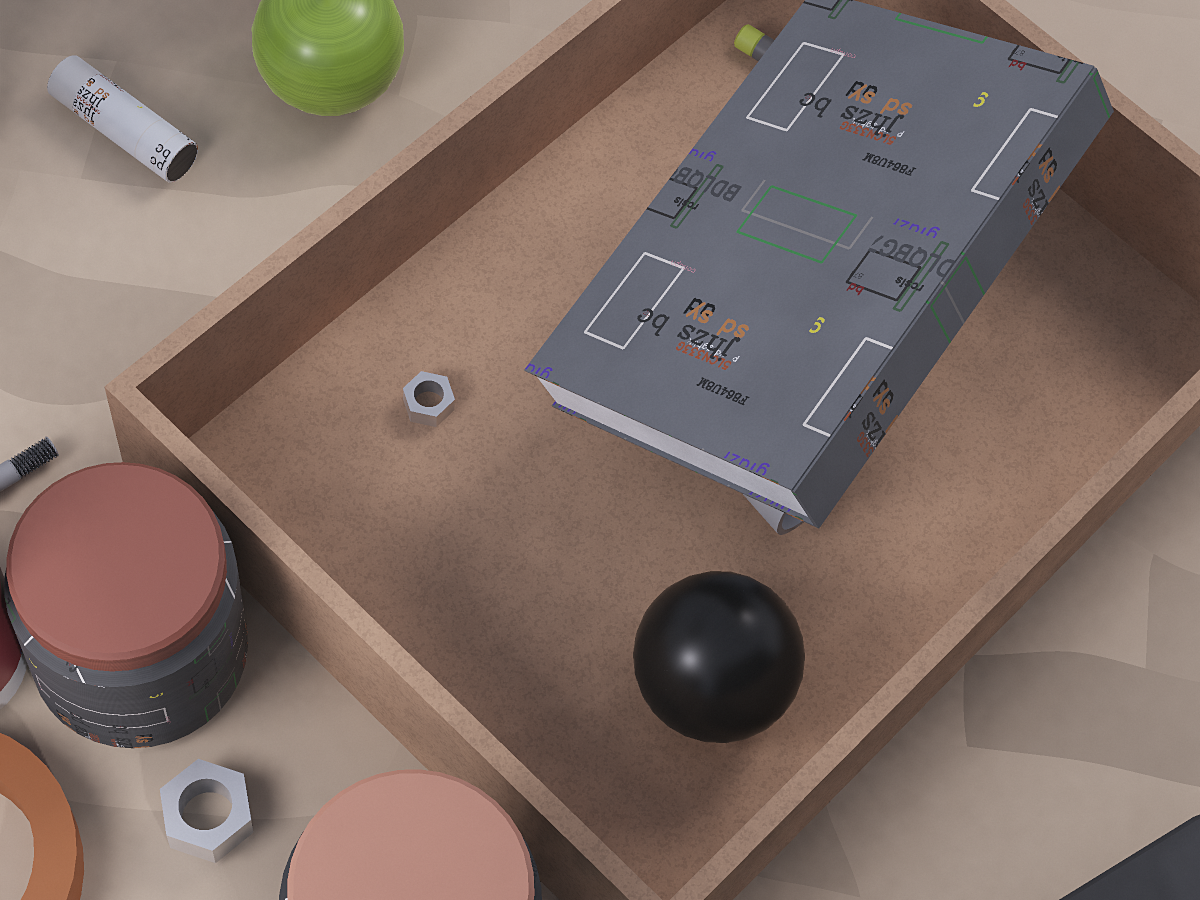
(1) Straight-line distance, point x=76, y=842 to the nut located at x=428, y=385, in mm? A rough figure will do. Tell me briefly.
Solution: About 240 mm.
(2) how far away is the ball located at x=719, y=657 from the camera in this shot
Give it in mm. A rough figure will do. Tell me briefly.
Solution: About 900 mm.
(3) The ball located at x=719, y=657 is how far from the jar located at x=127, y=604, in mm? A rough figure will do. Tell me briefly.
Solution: That's roughly 219 mm.
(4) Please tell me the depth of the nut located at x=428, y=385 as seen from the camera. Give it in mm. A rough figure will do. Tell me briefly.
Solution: Roughly 1006 mm.
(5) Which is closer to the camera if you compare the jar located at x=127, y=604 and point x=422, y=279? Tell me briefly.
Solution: Should be the jar located at x=127, y=604.
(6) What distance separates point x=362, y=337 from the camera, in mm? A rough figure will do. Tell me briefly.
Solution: 1020 mm from the camera.
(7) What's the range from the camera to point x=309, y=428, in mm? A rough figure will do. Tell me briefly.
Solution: About 999 mm from the camera.
